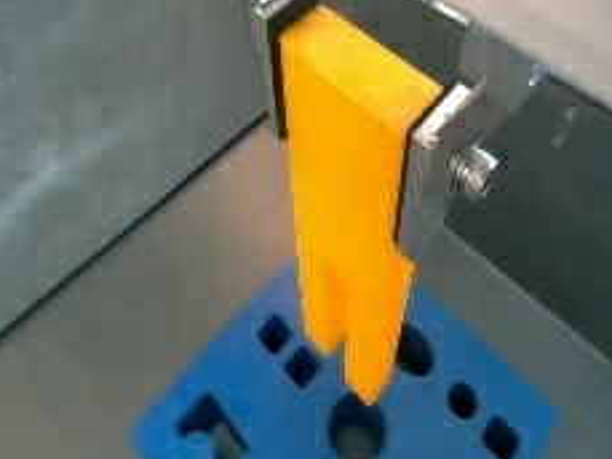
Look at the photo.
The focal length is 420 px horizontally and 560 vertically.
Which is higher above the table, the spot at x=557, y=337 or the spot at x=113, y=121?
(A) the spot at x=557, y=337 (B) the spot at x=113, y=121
B
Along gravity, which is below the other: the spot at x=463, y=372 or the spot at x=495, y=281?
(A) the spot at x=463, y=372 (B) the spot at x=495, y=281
B
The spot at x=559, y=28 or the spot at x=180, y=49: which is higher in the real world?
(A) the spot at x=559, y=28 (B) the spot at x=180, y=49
A
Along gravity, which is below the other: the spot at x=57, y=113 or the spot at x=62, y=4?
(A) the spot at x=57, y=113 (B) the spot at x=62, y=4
A
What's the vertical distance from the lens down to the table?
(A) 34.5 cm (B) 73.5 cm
A
